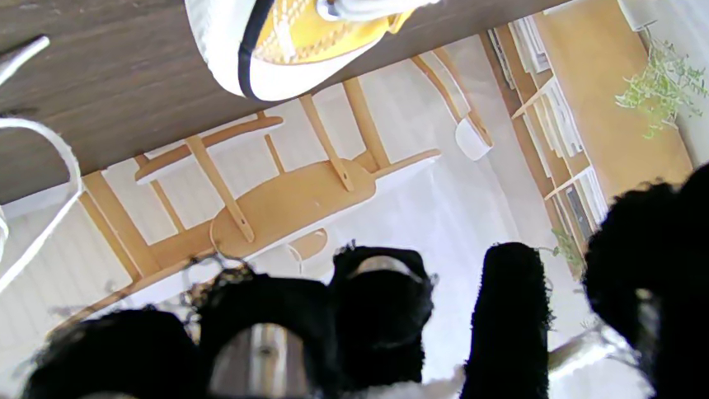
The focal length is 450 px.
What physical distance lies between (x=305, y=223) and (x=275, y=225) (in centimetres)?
3.0

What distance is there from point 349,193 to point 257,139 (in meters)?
0.105

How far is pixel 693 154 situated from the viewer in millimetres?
615

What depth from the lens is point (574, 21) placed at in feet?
1.892

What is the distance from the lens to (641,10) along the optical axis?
0.607 metres

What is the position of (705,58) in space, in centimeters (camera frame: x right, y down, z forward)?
(43.8, -17.5, 62.8)

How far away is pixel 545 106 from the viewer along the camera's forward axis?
0.570m

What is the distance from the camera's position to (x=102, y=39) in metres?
0.160

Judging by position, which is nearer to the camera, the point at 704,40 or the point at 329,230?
the point at 329,230

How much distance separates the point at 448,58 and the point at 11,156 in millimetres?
431

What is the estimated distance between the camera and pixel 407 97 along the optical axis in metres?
0.504

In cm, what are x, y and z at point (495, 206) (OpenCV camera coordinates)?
(16.2, 1.0, 54.9)

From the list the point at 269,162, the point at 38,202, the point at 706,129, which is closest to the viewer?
the point at 38,202

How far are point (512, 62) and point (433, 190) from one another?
0.178 m

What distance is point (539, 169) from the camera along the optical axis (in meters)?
0.569

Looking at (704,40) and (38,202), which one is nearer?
(38,202)

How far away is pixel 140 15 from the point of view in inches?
6.18

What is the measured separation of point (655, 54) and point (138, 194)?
0.628 meters

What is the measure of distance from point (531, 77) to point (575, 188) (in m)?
0.143

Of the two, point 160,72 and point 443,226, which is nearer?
point 160,72

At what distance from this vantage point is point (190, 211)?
394 millimetres

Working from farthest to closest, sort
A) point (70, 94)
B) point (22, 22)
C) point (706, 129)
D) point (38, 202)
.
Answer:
point (706, 129) > point (38, 202) > point (70, 94) > point (22, 22)

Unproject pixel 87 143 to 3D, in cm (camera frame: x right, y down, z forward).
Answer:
(-16.9, -3.6, 27.2)
